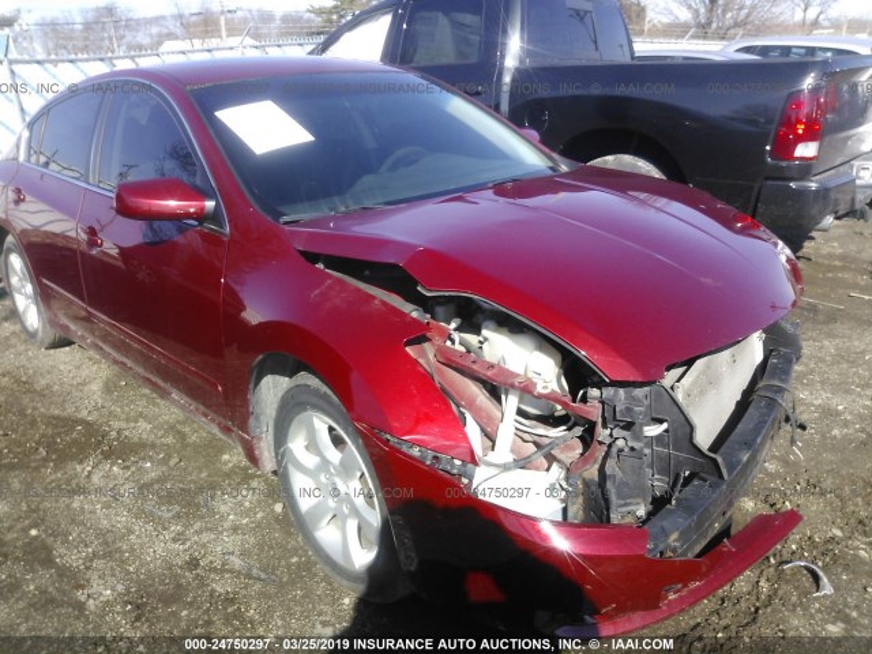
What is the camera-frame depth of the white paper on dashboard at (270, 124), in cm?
283.3
